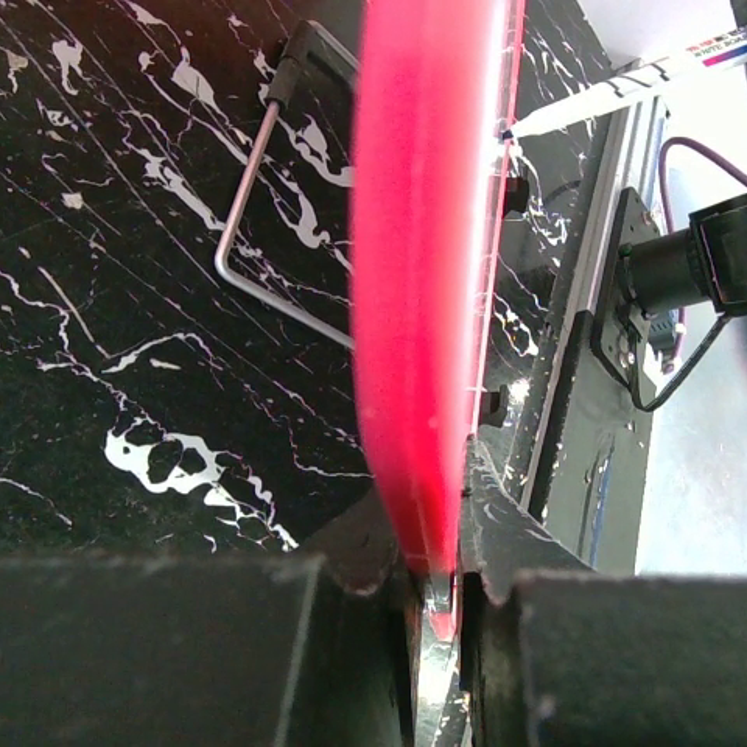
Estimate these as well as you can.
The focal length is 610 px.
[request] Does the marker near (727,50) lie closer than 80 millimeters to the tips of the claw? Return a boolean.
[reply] false
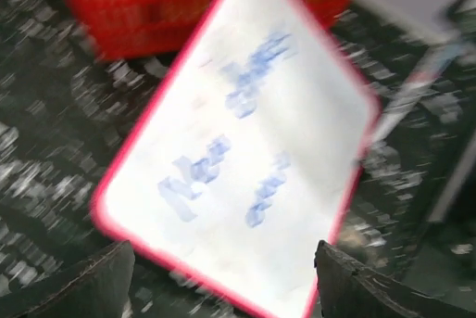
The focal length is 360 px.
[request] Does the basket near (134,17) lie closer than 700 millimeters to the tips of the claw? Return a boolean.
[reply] true
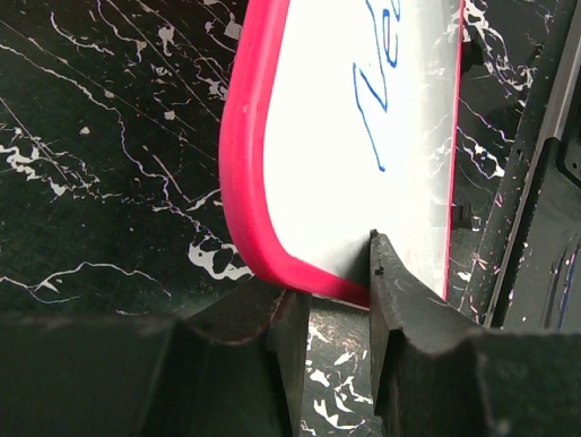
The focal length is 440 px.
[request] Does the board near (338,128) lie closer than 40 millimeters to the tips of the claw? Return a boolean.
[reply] false
